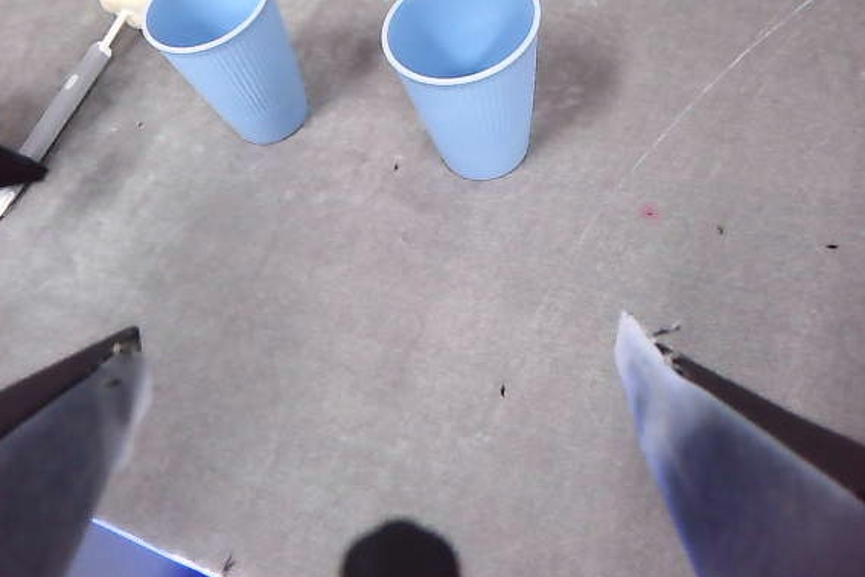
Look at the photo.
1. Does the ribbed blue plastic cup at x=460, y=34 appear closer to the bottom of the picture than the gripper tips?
no
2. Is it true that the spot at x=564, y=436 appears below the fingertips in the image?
yes
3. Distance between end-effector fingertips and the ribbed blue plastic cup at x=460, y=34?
approximately 0.305 meters
